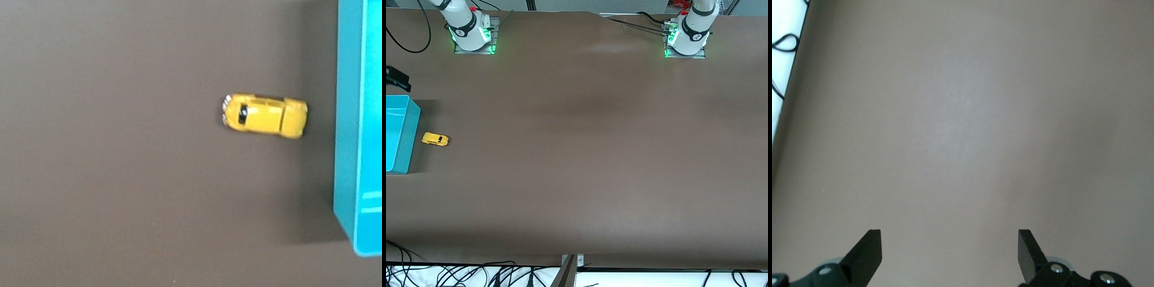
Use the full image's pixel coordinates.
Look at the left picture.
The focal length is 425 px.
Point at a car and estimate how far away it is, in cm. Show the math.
Pixel: (266, 113)
Endpoints: (223, 108), (306, 120)
Size in the image = √((306 − 223)² + (120 − 108)²) = 84 px
Actual size ≈ 10.7 cm
Depth = focal length × actual size / size in the image = 425 × 10.7 / 84 = 54.1 cm
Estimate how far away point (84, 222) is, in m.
0.604
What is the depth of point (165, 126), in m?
0.567
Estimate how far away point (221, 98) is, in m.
0.557
